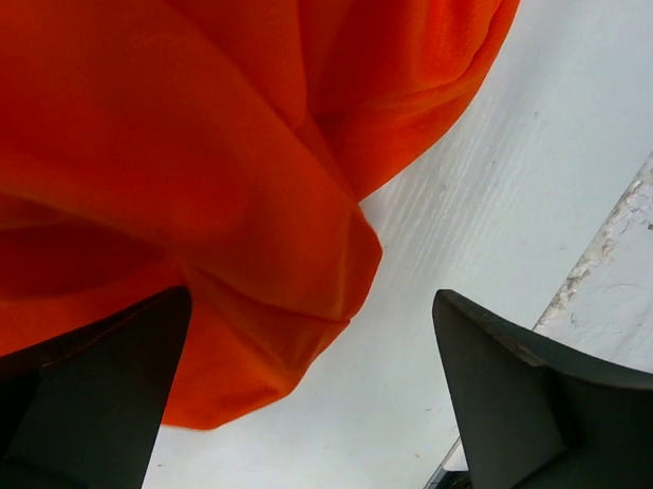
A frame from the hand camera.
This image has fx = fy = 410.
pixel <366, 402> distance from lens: 23.5 centimetres.
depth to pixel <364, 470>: 27.1 centimetres.
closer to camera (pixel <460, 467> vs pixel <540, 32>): Pixel <540, 32>.
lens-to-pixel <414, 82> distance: 12.2 centimetres.
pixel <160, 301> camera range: 12.8 centimetres.
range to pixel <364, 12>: 11.5 centimetres.
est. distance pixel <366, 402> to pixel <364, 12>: 19.7 centimetres.
